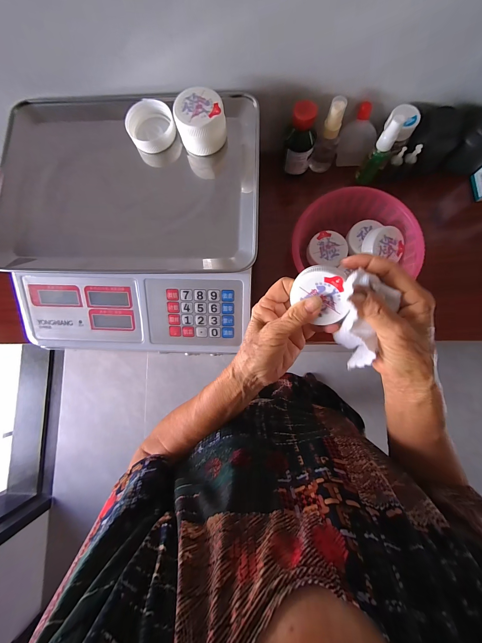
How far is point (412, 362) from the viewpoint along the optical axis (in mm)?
219

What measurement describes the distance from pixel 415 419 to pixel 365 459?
0.066m

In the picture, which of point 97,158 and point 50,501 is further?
point 50,501

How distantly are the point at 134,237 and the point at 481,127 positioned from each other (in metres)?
0.486

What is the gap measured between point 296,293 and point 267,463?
6.86 inches

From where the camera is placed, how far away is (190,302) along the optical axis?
32.8 cm

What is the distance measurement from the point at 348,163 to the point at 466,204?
21.5cm

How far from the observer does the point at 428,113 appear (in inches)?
13.10

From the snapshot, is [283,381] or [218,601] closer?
[218,601]

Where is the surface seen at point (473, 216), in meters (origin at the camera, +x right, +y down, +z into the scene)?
(0.421, -0.191, 0.449)

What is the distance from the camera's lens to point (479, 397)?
4.186ft

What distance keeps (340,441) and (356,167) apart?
409mm

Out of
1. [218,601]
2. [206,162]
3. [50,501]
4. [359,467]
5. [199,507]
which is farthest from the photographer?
[50,501]

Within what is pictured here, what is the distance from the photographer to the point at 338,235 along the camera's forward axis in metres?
0.372

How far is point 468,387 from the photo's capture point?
4.185 feet

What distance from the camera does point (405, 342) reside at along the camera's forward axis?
0.213 m

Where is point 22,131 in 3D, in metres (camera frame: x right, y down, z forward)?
(-0.294, -0.256, 0.334)

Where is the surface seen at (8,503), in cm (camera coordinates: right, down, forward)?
(-113.5, 88.8, 121.1)

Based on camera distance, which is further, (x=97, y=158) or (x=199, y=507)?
(x=97, y=158)

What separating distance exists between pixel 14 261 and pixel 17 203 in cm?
7.8

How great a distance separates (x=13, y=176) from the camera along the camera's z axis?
0.325m

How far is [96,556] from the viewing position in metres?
0.188

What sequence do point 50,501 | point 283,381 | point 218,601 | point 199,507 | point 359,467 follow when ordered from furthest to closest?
point 50,501 > point 283,381 > point 359,467 > point 199,507 > point 218,601
